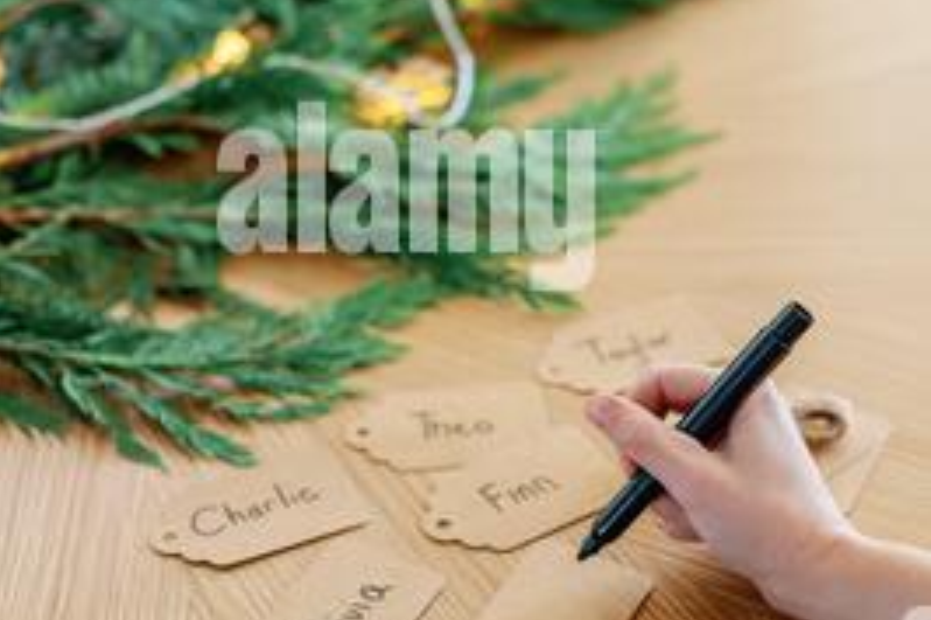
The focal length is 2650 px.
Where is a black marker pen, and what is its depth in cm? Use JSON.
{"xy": [705, 418], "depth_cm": 103.9}
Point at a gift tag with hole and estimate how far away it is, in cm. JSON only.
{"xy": [260, 506], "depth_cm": 106.8}
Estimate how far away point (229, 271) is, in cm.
121.8
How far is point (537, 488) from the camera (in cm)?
107.3
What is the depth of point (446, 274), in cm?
120.1
